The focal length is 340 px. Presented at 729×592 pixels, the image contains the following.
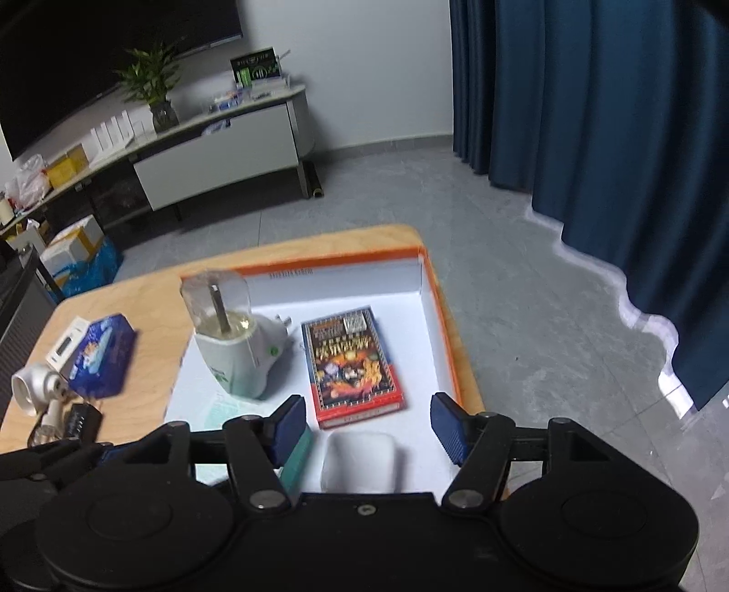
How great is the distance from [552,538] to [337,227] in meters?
1.113

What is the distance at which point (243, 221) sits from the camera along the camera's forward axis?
120.8 cm

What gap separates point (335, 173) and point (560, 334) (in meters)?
1.143

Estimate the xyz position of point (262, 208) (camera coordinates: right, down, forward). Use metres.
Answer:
(-0.426, -0.445, 1.255)

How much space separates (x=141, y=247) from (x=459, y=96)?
4.939 feet

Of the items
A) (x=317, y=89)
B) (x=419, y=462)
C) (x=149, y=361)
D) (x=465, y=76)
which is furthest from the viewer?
(x=317, y=89)

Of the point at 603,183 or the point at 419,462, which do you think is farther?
the point at 603,183

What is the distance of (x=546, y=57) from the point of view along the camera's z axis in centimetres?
68.6

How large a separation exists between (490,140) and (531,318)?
84.1cm

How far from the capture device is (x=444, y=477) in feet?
0.616

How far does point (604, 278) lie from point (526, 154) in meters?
0.546

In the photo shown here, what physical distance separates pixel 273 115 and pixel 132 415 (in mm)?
1021

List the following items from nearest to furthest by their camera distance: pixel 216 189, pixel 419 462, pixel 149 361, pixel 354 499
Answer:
pixel 354 499, pixel 419 462, pixel 149 361, pixel 216 189

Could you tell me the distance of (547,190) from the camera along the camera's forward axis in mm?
952

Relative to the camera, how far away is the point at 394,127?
1420 mm

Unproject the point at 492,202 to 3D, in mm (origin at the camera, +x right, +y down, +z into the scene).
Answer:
(446, -428, 1128)

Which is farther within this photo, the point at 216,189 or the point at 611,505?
the point at 216,189

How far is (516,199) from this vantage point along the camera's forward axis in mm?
1133

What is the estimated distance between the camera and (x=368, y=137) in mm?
1447

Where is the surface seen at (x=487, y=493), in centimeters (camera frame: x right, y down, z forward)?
(2.3, 3.4, 5.8)

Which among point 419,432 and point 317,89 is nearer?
point 419,432

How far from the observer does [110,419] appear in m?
0.237

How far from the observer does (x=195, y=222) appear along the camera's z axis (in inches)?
49.85
